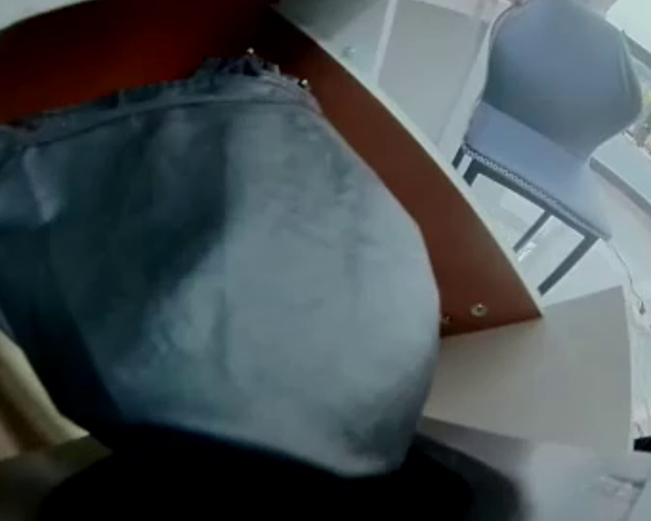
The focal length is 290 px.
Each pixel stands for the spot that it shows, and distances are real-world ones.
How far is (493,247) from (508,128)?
683mm

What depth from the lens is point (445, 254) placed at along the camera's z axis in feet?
0.68

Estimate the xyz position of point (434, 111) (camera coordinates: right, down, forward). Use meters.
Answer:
(0.254, -0.335, 0.617)

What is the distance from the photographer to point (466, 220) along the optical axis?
7.20 inches

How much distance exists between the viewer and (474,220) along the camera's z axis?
0.589ft

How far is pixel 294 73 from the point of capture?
167 mm

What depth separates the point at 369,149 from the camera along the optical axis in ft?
0.60

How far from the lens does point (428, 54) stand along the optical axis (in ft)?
1.78

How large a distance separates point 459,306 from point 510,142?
62.0 cm

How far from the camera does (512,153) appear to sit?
617mm

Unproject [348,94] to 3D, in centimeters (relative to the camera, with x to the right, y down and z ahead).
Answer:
(1.6, -10.0, 16.3)

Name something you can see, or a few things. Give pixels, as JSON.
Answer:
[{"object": "folded umbrella", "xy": [205, 268]}]

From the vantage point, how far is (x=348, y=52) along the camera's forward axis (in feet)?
0.51
